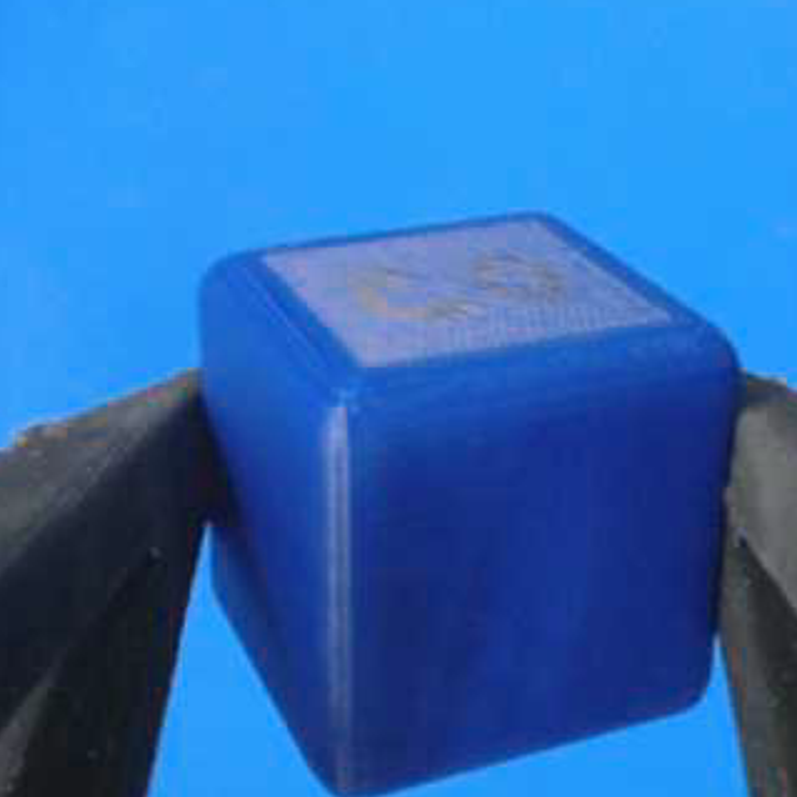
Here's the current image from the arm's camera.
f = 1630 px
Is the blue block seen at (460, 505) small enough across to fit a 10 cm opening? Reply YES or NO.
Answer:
YES
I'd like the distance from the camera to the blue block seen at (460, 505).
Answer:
Looks like 13.3 cm.
